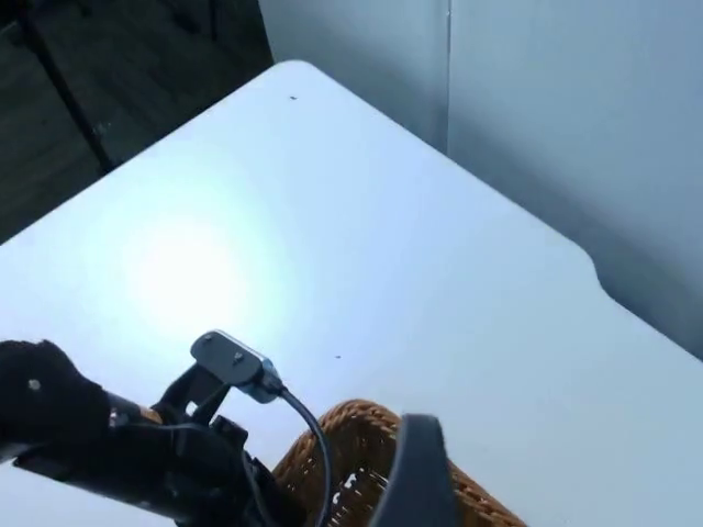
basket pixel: column 352, row 451
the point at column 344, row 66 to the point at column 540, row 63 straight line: 38.1 centimetres
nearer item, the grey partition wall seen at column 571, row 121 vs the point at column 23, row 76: The grey partition wall seen at column 571, row 121
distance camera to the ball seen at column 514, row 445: Can't see any ball
